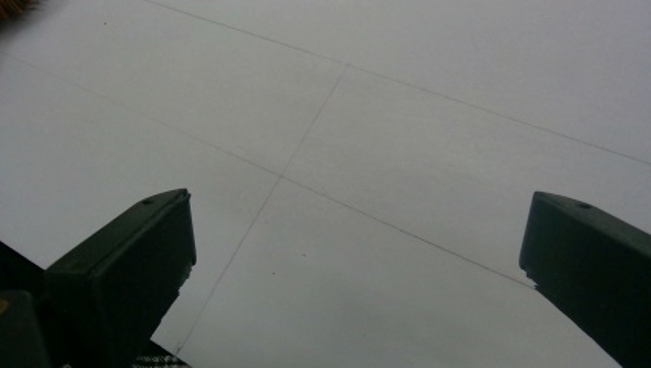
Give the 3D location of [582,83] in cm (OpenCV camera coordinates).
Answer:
(16.5, -6.4, 21.2)

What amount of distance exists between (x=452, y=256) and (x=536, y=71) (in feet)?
0.46

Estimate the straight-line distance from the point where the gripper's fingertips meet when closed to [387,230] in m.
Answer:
0.08

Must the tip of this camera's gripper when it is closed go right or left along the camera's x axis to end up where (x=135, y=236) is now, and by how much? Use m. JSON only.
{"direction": "left", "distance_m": 0.049}

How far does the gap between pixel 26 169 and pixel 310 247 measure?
200 millimetres

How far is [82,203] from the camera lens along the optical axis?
0.21m

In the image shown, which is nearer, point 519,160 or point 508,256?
point 508,256

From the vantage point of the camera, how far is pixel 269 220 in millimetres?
194

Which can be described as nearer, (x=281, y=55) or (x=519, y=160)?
(x=519, y=160)

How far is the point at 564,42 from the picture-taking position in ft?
0.74

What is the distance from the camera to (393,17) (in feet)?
0.81

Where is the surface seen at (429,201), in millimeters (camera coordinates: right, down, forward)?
(59, 10, 190)

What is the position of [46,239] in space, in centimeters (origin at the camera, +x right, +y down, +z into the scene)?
(-16.8, 3.4, 20.0)

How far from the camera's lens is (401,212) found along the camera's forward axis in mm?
189

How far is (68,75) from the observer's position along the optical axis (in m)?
0.25

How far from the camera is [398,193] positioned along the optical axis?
194mm

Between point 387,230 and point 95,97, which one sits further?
point 95,97

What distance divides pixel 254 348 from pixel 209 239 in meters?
0.06

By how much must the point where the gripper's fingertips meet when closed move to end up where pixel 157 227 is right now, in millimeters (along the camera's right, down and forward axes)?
(-48, 4, -35)

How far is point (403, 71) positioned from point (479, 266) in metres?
0.13

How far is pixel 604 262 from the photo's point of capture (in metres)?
0.07

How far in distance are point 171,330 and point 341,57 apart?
0.658 ft

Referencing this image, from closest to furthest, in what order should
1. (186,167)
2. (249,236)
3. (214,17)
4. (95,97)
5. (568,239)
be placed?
(568,239), (249,236), (186,167), (95,97), (214,17)

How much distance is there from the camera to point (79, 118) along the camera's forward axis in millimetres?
234

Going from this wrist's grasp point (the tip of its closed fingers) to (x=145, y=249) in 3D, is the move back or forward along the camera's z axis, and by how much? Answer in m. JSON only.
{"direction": "back", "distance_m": 0.040}

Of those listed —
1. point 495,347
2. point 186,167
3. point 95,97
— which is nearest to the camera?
point 495,347
